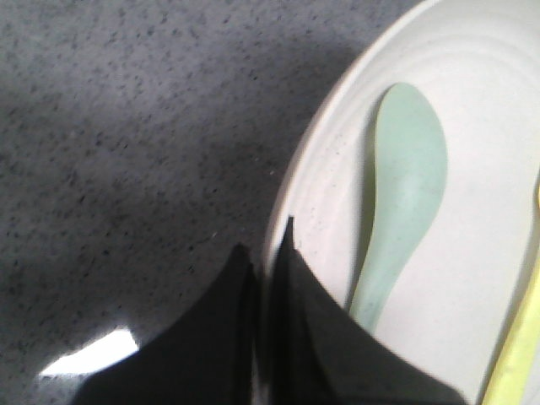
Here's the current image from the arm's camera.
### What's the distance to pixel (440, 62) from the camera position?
17.0 cm.

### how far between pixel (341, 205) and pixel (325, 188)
1.2 cm.

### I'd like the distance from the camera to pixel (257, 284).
11.4 cm.

